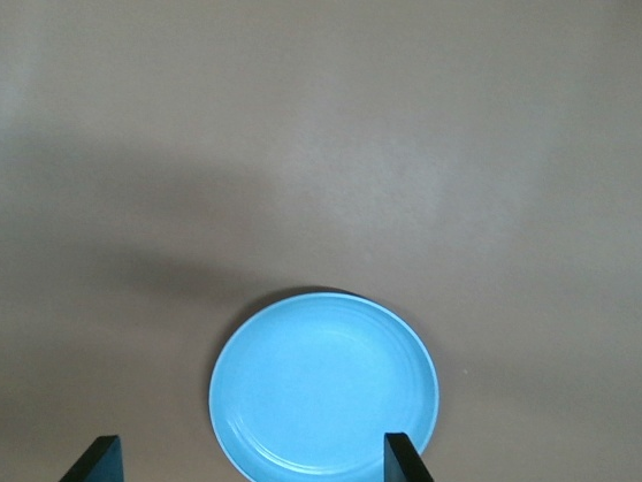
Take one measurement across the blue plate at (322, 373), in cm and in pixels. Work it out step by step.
Actual size: about 19.7 cm
Edge pixels: (240, 472), (404, 322)
Size in pixels = sqrt((404 - 240)^2 + (472 - 322)^2) = 222 px
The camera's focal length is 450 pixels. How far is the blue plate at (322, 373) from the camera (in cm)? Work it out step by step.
Depth = focal length * actual size / size in pixels = 450 * 19.7 / 222 = 39.9 cm
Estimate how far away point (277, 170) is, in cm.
37.0
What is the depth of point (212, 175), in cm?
37.1
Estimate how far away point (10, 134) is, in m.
0.364
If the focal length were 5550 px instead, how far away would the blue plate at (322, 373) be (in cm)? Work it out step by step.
Depth = focal length * actual size / size in pixels = 5550 * 19.7 / 222 = 492.5 cm
